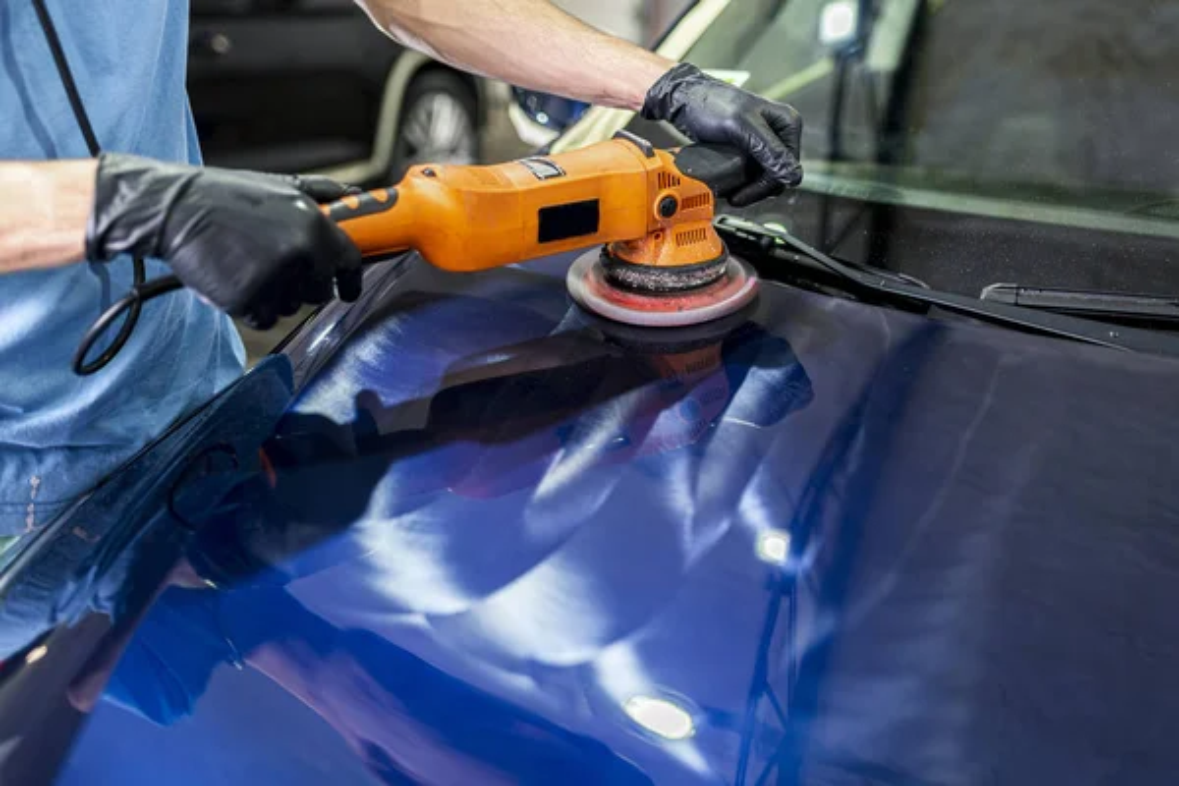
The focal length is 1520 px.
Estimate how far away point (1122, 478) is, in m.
1.11
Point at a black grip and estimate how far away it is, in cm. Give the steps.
Pixel: (716, 168)
Edges: (673, 154), (755, 177)
Apparent size = √((755 − 673)² + (177 − 154)²) = 85 px
Real size ≈ 7.6 cm
Depth = focal length × real size ÷ apparent size = 1520 × 7.6 ÷ 85 = 135.9 cm
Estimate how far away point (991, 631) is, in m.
1.00
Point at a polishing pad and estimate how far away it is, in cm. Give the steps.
Pixel: (661, 303)
Edges: (570, 293), (753, 297)
Apparent size = √((753 − 570)² + (297 − 293)²) = 183 px
Real size ≈ 15.8 cm
Depth = focal length × real size ÷ apparent size = 1520 × 15.8 ÷ 183 = 131.2 cm
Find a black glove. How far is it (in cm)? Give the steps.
Pixel: (226, 234)
Edges: (95, 197), (360, 272)
Apparent size = √((360 − 95)² + (272 − 197)²) = 275 px
Real size ≈ 19.1 cm
Depth = focal length × real size ÷ apparent size = 1520 × 19.1 ÷ 275 = 105.6 cm
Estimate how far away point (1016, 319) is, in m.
1.26
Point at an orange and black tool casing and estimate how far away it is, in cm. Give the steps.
Pixel: (549, 209)
Edges: (336, 221), (737, 181)
Apparent size = √((737 − 336)² + (221 − 181)²) = 403 px
Real size ≈ 33.7 cm
Depth = focal length × real size ÷ apparent size = 1520 × 33.7 ÷ 403 = 127.1 cm
